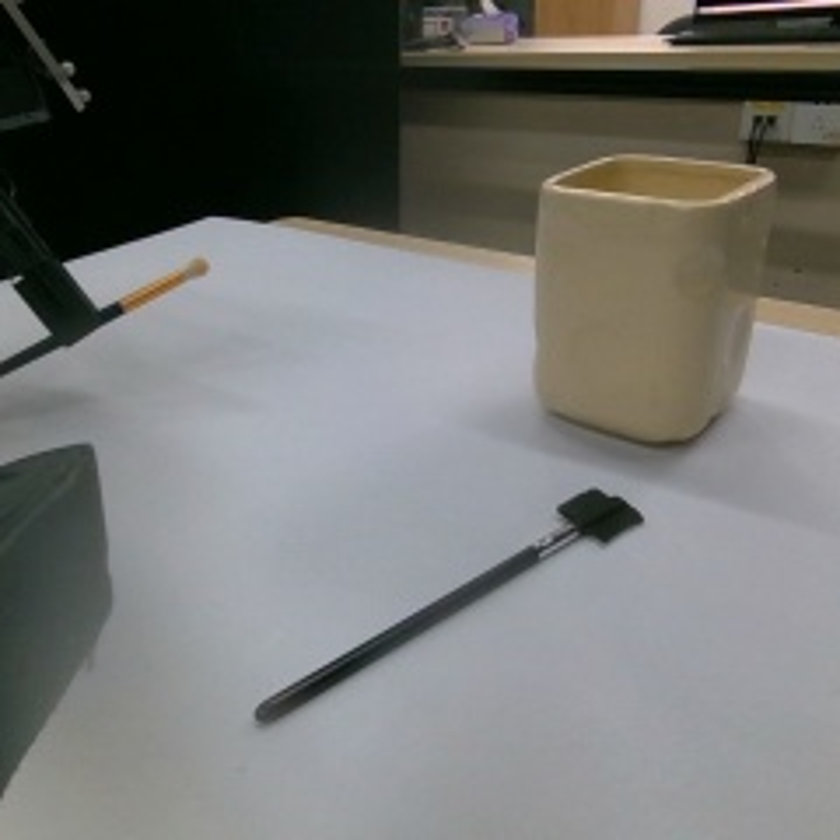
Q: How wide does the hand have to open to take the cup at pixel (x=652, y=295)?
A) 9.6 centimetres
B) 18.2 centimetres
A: A
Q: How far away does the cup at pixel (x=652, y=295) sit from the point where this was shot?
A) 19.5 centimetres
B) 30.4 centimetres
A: B
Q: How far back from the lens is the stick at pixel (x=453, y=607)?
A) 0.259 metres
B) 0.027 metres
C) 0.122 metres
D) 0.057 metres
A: A
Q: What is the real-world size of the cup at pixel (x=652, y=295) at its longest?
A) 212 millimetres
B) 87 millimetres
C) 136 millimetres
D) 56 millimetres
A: C
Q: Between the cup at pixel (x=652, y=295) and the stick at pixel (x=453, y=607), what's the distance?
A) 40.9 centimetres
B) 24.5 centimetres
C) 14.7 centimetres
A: C
